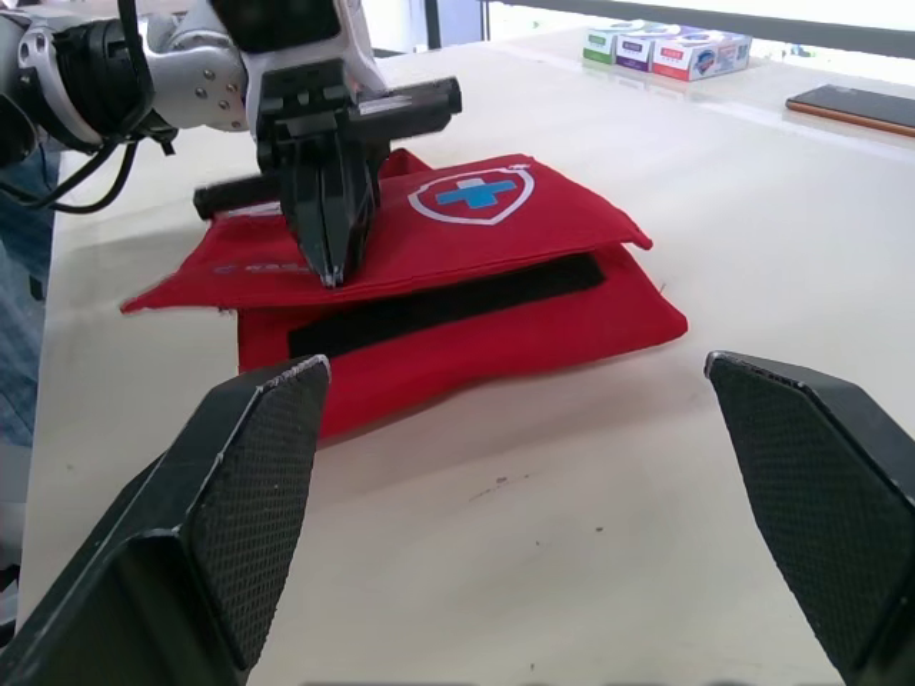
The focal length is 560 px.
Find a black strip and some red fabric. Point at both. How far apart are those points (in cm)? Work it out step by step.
Black strip: pixel (398, 322), depth: about 22.9 cm
Red fabric: pixel (246, 267), depth: about 21.4 cm
Difference in the image plane: about 6.1 cm
Depth difference = 22.9 - 21.4 = 1.5 cm
Total distance = sqrt(difference in the image plane^2 + depth difference^2) = sqrt(6.1^2 + 1.5^2) = 6.3 cm
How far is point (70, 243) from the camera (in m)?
0.398
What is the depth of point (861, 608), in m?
0.064
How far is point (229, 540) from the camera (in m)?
0.063
